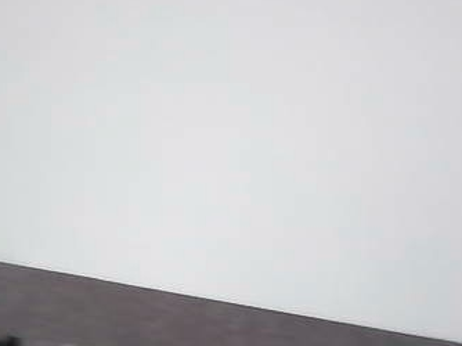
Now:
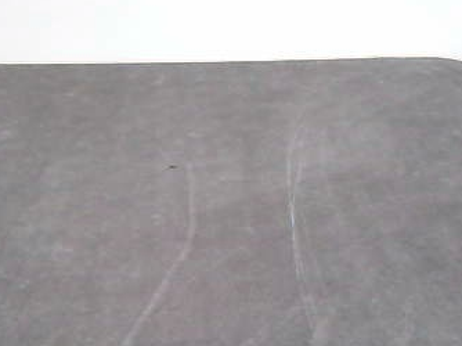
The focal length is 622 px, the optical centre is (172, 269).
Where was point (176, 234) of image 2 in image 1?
out of view
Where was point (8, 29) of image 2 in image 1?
[113, 255]
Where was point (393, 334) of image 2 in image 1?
out of view
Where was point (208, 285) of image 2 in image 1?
out of view
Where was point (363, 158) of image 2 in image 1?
out of view
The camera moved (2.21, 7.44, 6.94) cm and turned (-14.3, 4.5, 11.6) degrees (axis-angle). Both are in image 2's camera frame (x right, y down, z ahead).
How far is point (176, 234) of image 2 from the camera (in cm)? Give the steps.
Match in image 1: out of view, so can't triangulate
Estimated depth ≈ 41.2 cm
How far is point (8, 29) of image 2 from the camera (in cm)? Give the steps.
Match in image 1: (113, 255)
Lens distortion: small
Corrected for the turn = (113, 255) rotated by (14.3, -4.5, -11.6) degrees = (42, 114)
Disparity in y = 114 − 29 = 85 px
Pixels from centre = 114 − 269 = -155 px
Depth = (focal length × move down − pixels from centre × move ahead) / disparity = (622 × 7.44 − (-155) × 6.94) / 85 = (4627.68 − (-1075.7)) / 85 = 5703.38 / 85 = 67.1 cm
